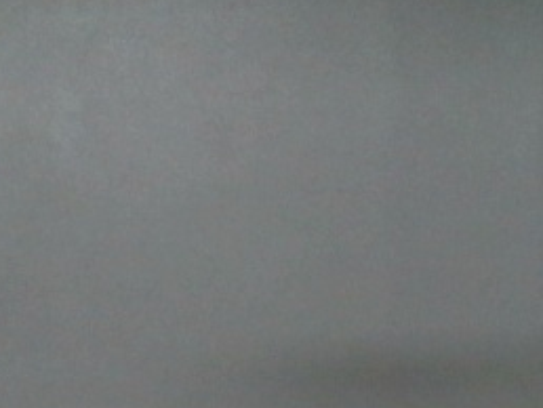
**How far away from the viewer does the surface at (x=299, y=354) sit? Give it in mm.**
553

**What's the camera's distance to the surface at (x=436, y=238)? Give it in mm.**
552

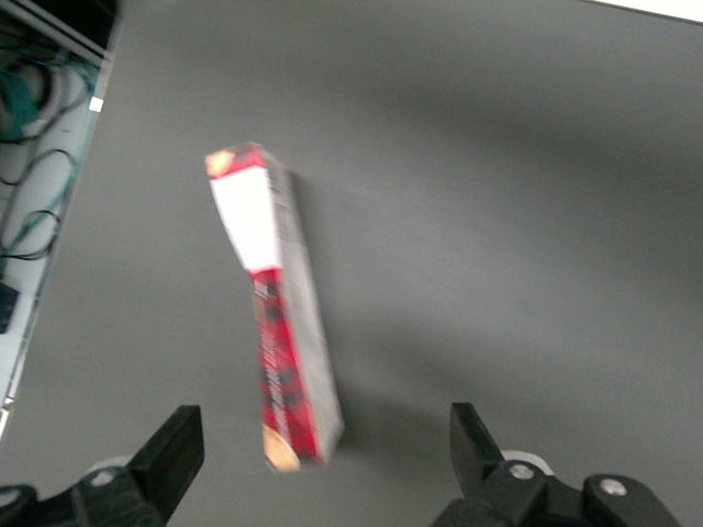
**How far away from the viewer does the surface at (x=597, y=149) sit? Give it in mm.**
347

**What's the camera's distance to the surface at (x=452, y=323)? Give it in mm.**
367

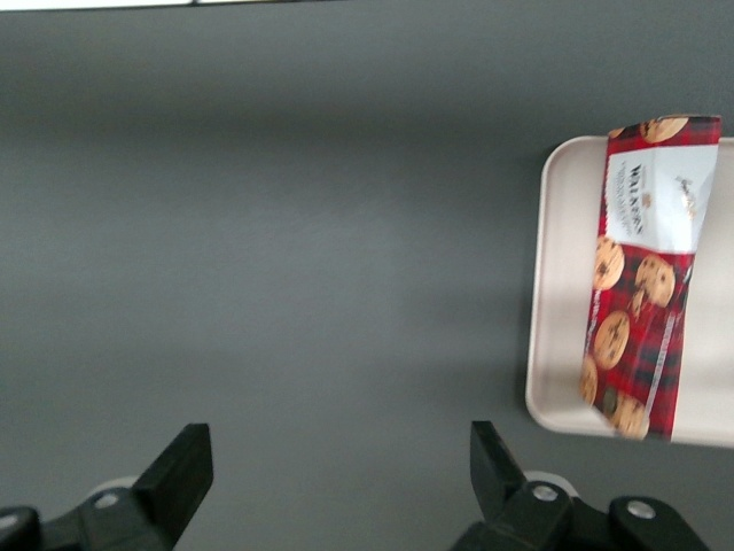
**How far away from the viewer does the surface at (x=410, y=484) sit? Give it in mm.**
452

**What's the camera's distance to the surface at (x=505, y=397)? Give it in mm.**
430

